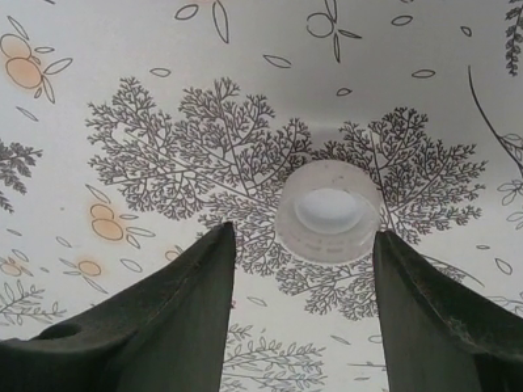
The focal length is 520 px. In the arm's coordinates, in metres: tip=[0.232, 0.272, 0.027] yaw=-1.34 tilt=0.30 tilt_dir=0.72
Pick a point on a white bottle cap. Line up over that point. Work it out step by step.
White bottle cap: at (330, 202)
Where the gripper would land: (307, 219)
Gap right in the picture ≈ 0.007 m
Gap up in the picture ≈ 0.005 m
Picture right, in the arm's axes = (cos(yaw), sin(yaw)) = (cos(-1.34), sin(-1.34)) = (0.229, -0.973)
Picture up, in the arm's axes = (-sin(yaw), cos(yaw)) = (0.973, 0.229)
Move = gap right × picture right + gap up × picture up = 0.007 × (0.229, -0.973) + 0.005 × (0.973, 0.229) = (0.006, -0.006) m
Target = tip + move = (0.232, 0.272) + (0.006, -0.006) = (0.238, 0.266) m
Length of the move = √(0.006² + (-0.006)²) = 0.008 m
Lined up to begin with (within 0.02 m)? 0.008 < 0.02, so yes
